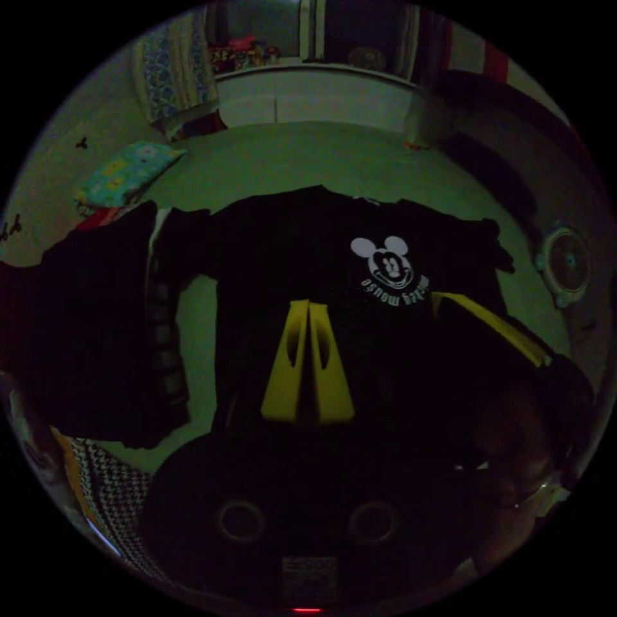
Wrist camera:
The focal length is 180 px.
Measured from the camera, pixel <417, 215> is 39.2 cm away.
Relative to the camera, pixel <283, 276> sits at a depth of 34.3 cm.
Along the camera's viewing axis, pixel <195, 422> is 25.5 cm out.
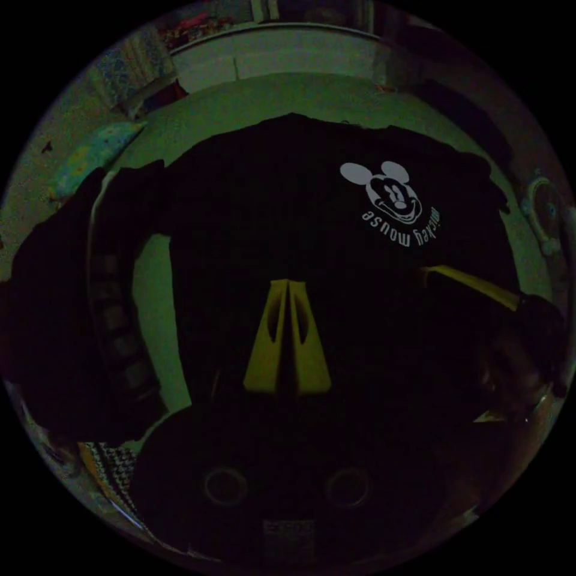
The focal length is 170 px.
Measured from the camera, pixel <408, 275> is 19.6 cm away.
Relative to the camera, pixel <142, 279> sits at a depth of 21.6 cm.
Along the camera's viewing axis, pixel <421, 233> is 20.3 cm out.
